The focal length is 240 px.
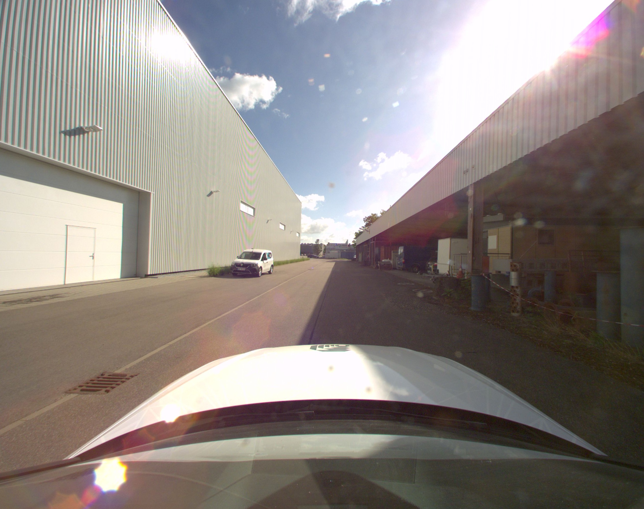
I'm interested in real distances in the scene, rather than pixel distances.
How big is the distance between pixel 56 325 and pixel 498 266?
11.0 m

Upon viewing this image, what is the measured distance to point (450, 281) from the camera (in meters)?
7.86

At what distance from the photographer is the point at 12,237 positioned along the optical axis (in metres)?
7.77

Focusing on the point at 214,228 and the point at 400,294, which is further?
the point at 214,228

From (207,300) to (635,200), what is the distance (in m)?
21.3

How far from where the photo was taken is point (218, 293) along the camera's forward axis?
9325 mm

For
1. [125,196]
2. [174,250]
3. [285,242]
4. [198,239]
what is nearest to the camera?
[125,196]

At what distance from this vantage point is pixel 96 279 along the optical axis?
1052 centimetres

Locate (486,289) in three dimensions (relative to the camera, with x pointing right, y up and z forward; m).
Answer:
(5.11, -1.15, 7.71)

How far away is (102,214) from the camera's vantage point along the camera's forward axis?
35.1 ft

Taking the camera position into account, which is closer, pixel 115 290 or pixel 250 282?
pixel 115 290

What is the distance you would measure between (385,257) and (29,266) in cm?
2617

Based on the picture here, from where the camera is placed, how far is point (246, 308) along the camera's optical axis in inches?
277

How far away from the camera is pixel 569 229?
8.83 m

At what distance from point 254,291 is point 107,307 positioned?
181 inches

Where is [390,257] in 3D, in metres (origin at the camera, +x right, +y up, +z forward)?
(7.42, -0.46, 28.10)

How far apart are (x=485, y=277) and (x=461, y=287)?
5.01 feet

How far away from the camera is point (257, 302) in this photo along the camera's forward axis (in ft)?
26.6

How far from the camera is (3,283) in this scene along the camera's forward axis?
7603mm

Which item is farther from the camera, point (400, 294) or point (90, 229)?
point (90, 229)

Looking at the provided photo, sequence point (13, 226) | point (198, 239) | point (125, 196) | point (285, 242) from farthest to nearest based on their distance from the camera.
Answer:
point (285, 242)
point (198, 239)
point (125, 196)
point (13, 226)

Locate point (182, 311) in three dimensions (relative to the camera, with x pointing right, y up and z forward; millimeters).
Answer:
(-3818, -1537, 6413)

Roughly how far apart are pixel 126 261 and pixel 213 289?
565 cm
